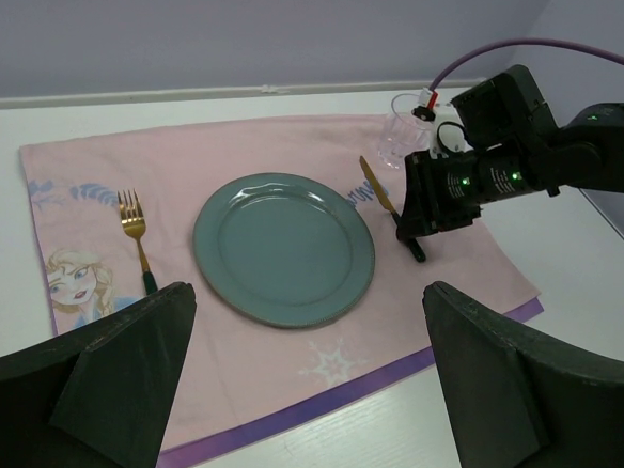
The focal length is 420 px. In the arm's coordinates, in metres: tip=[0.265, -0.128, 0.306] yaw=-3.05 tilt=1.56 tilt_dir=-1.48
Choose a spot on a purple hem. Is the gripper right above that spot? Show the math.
Purple hem: pixel (176, 459)
Spot straight below the gripper: (238, 458)
Error right in the image ~ -0.054 m
Error up in the image ~ -0.004 m
Image right, in the arm's axes = (cos(yaw), sin(yaw)) = (cos(-3.05), sin(-3.05)) = (-0.996, -0.091)
Image up, in the arm's axes = (-sin(yaw), cos(yaw)) = (0.091, -0.996)
Move = error right * image right + error up * image up = -0.054 * (-0.996, -0.091) + (-0.004) * (0.091, -0.996) = (0.053, 0.009) m
Goal = tip + move = (0.265, -0.128) + (0.053, 0.009) = (0.318, -0.119) m
Length of the move = sqrt(0.053**2 + 0.009**2) = 0.054 m
Lined up (within 0.02 m)? 0.054 >= 0.02, so no
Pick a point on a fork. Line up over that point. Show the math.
Fork: pixel (134, 224)
Spot straight below the gripper: (238, 458)
Error right in the image ~ -0.151 m
Error up in the image ~ 0.234 m
Image right, in the arm's axes = (cos(yaw), sin(yaw)) = (cos(-3.05), sin(-3.05)) = (-0.996, -0.091)
Image up, in the arm's axes = (-sin(yaw), cos(yaw)) = (0.091, -0.996)
Move = error right * image right + error up * image up = -0.151 * (-0.996, -0.091) + 0.234 * (0.091, -0.996) = (0.172, -0.219) m
Goal = tip + move = (0.265, -0.128) + (0.172, -0.219) = (0.437, -0.347) m
Length of the move = sqrt(0.172**2 + (-0.219)**2) = 0.278 m
Lined up before moving (within 0.02 m)? 0.278 >= 0.02, so no
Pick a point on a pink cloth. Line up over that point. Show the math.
Pink cloth: pixel (248, 370)
Spot straight below the gripper: (238, 458)
Error right in the image ~ -0.001 m
Error up in the image ~ 0.080 m
Image right, in the arm's axes = (cos(yaw), sin(yaw)) = (cos(-3.05), sin(-3.05)) = (-0.996, -0.091)
Image up, in the arm's axes = (-sin(yaw), cos(yaw)) = (0.091, -0.996)
Move = error right * image right + error up * image up = -0.001 * (-0.996, -0.091) + 0.080 * (0.091, -0.996) = (0.008, -0.080) m
Goal = tip + move = (0.265, -0.128) + (0.008, -0.080) = (0.273, -0.208) m
Length of the move = sqrt(0.008**2 + (-0.080)**2) = 0.080 m
Lined up before moving (within 0.02 m)? 0.080 >= 0.02, so no
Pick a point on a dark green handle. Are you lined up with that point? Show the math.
Dark green handle: pixel (147, 283)
Spot straight below the gripper: (238, 458)
Error right in the image ~ -0.117 m
Error up in the image ~ 0.159 m
Image right, in the arm's axes = (cos(yaw), sin(yaw)) = (cos(-3.05), sin(-3.05)) = (-0.996, -0.091)
Image up, in the arm's axes = (-sin(yaw), cos(yaw)) = (0.091, -0.996)
Move = error right * image right + error up * image up = -0.117 * (-0.996, -0.091) + 0.159 * (0.091, -0.996) = (0.131, -0.148) m
Goal = tip + move = (0.265, -0.128) + (0.131, -0.148) = (0.396, -0.276) m
Length of the move = sqrt(0.131**2 + (-0.148)**2) = 0.198 m
Lined up (within 0.02 m)? 0.198 >= 0.02, so no
